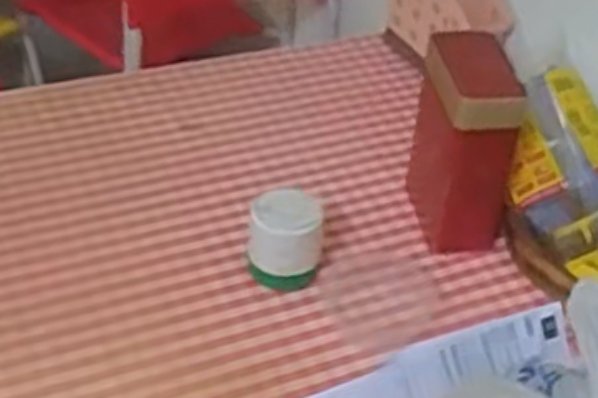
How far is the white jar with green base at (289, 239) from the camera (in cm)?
106.9
